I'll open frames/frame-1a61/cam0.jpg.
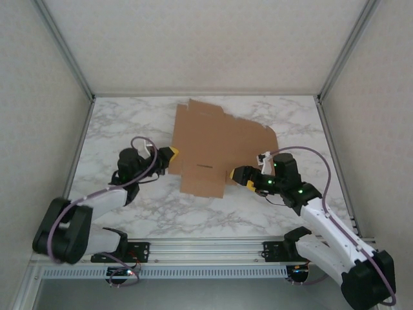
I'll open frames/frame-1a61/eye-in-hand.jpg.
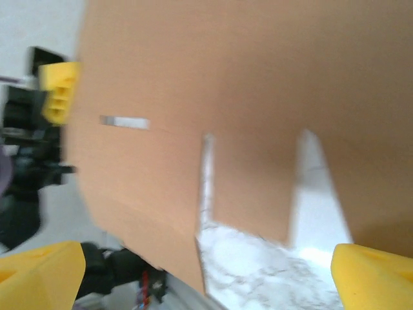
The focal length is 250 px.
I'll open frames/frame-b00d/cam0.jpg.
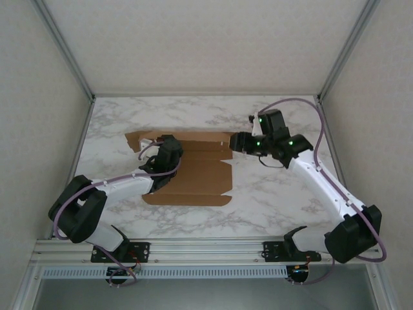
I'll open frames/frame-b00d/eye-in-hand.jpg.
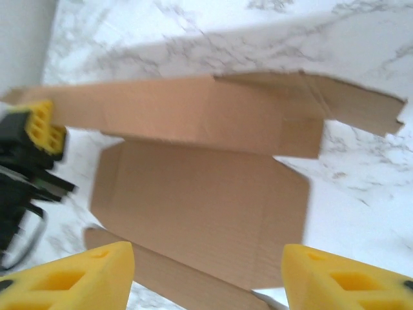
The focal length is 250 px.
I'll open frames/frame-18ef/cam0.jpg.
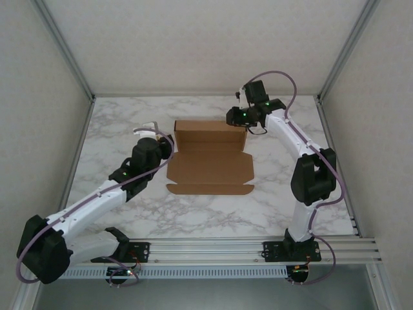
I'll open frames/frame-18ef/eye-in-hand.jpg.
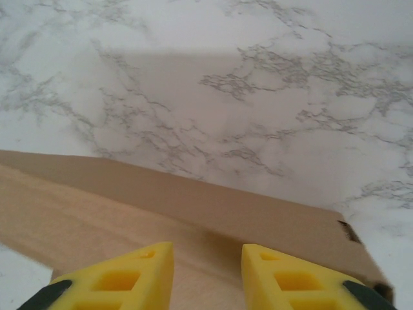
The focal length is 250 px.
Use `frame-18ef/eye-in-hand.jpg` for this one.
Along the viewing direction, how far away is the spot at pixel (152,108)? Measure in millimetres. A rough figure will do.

The z-distance from the camera to the spot at pixel (152,108) is 318 mm.

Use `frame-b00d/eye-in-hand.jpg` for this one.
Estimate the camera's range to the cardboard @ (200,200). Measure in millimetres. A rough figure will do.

The distance from the camera to the cardboard @ (200,200) comes out to 350 mm.

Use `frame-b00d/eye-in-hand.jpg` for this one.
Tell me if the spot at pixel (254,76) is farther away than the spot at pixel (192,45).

no

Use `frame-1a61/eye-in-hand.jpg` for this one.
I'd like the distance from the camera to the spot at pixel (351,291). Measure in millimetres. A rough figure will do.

The image puts the spot at pixel (351,291) at a depth of 82 mm.

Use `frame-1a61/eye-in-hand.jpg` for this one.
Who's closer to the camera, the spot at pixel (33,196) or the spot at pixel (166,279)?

For the spot at pixel (33,196) versus the spot at pixel (166,279), closer to the camera is the spot at pixel (33,196).

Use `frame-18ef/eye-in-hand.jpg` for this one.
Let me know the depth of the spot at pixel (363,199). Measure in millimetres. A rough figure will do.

The spot at pixel (363,199) sits 221 mm from the camera.

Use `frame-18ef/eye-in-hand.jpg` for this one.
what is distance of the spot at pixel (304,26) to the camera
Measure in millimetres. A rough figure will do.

The spot at pixel (304,26) has a depth from the camera of 258 mm.

